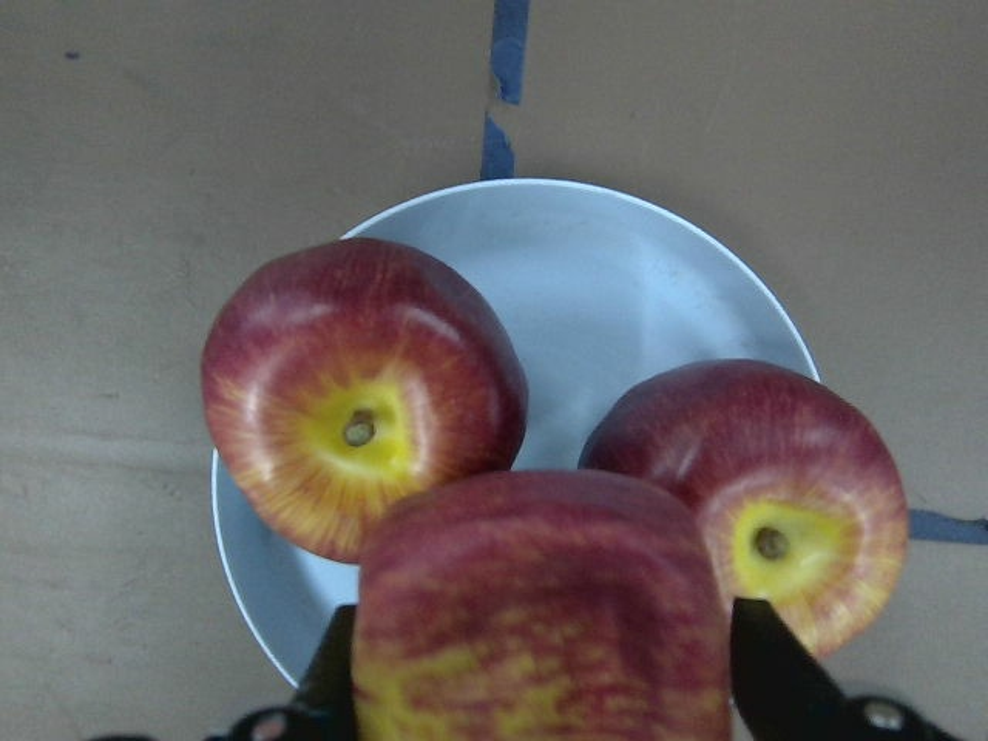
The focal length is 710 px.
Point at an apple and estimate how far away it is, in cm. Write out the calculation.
Location: (365, 385)
Edges: (226, 465), (487, 303)
Apparent size = sqrt((487 - 226)**2 + (465 - 303)**2) = 307 px
True size ~ 7.0 cm
Depth = focal length * true size / apparent size = 710 * 7.0 / 307 = 16.2 cm
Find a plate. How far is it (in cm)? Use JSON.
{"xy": [609, 292], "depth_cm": 21.9}
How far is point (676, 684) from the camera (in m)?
0.112
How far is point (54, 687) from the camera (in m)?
0.238
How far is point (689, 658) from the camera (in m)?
0.115
